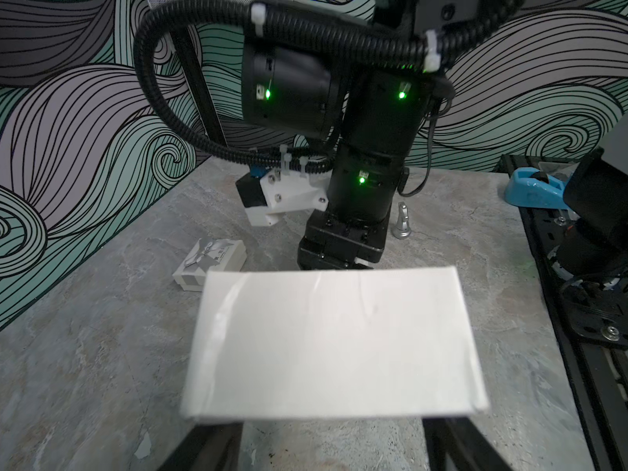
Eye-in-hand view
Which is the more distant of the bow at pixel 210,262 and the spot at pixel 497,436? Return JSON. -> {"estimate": "bow at pixel 210,262"}
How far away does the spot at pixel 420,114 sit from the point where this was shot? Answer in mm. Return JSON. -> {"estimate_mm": 169}
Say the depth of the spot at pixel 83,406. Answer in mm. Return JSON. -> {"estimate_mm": 311}
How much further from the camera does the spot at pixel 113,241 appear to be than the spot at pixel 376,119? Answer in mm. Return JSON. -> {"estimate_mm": 355}
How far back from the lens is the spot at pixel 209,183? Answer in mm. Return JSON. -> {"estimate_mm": 645}
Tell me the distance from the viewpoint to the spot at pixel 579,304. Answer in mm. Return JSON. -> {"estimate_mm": 285}
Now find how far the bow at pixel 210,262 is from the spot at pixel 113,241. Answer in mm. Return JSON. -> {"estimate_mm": 270}
